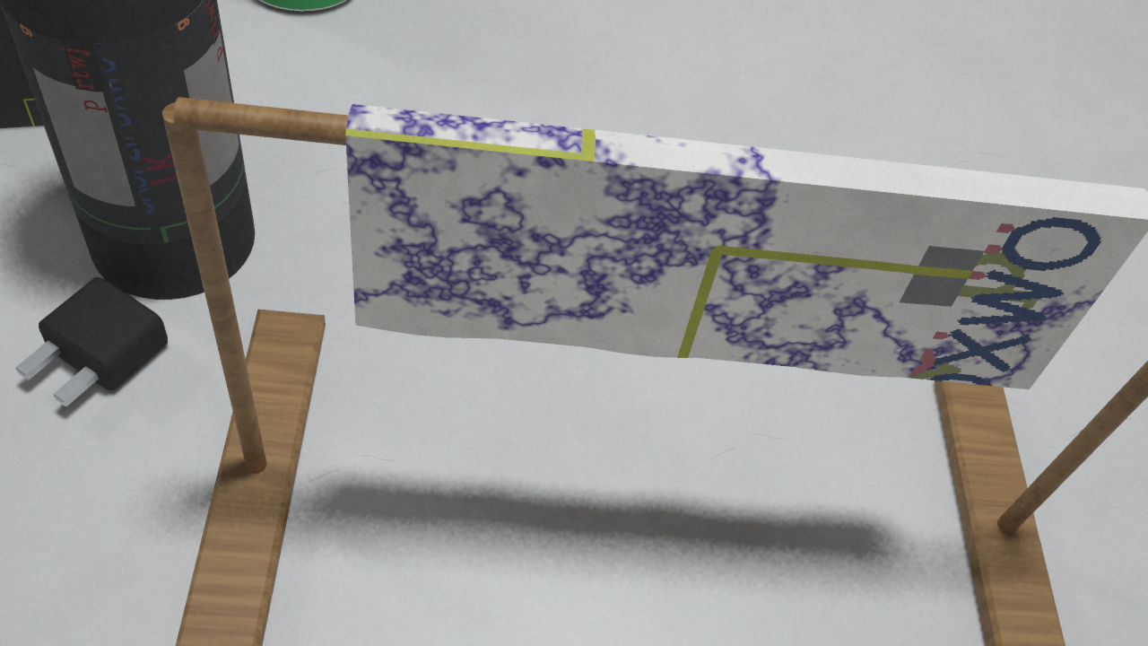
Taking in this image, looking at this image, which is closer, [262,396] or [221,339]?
[221,339]

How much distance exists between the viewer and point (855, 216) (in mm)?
320

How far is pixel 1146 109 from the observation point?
685 mm

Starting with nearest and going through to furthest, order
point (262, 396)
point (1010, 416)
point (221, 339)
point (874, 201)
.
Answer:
point (874, 201) → point (221, 339) → point (262, 396) → point (1010, 416)

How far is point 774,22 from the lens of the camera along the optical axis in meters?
0.692

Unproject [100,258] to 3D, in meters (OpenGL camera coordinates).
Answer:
(-0.214, 0.029, -0.505)

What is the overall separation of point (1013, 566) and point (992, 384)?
0.432 ft

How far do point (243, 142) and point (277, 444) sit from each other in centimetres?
19.0

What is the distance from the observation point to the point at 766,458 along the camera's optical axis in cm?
50.5

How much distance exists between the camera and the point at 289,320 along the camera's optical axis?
503mm

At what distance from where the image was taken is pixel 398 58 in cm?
63.2

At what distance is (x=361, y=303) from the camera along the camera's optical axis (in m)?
0.356

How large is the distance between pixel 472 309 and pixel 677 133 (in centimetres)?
30.0

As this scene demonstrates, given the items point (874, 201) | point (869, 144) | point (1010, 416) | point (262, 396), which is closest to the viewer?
point (874, 201)

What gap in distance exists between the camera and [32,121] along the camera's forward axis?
0.566 metres

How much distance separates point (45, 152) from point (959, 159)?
49.1 cm

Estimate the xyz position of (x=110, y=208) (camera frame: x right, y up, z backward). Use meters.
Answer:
(-0.193, 0.048, -0.467)

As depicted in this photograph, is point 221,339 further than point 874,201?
Yes

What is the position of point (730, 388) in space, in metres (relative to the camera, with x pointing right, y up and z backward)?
(0.073, -0.031, -0.525)

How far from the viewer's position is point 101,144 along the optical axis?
1.432 feet

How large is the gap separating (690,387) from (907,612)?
5.36 inches

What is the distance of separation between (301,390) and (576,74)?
262 mm
